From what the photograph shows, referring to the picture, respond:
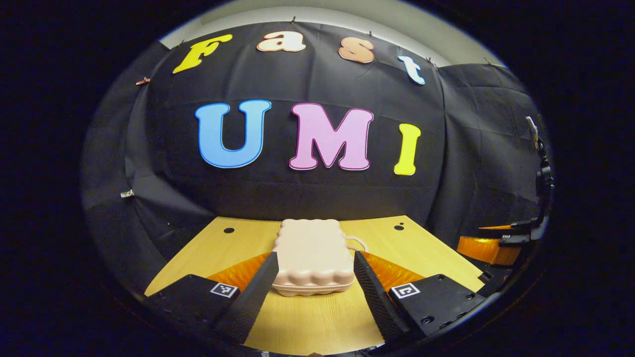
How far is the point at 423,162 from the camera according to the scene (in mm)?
750

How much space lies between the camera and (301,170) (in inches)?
25.60

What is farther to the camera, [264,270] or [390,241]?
[390,241]

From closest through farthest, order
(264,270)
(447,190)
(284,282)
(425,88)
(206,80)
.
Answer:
(264,270) → (284,282) → (206,80) → (425,88) → (447,190)

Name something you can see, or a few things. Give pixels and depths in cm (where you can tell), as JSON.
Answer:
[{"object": "wooden table", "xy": [317, 322]}, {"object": "suitcase", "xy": [313, 258], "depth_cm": 37.3}]

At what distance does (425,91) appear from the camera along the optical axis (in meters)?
0.653

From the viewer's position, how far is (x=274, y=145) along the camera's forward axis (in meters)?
0.595

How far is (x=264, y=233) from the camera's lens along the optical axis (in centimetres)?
67.9

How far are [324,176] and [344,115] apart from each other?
31.2 cm

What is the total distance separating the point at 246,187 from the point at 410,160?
818 millimetres

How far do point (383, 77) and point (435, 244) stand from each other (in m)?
0.987

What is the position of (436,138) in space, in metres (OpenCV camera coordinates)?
(0.721, -0.298, 0.726)

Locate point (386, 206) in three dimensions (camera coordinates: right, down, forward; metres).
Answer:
(0.381, 0.153, 0.805)

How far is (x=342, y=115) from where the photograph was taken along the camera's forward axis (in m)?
0.613

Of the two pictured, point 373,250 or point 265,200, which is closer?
point 373,250

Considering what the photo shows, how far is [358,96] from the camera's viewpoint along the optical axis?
0.605 m

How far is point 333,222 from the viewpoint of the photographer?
577 millimetres

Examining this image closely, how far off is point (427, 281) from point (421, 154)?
2.867 ft
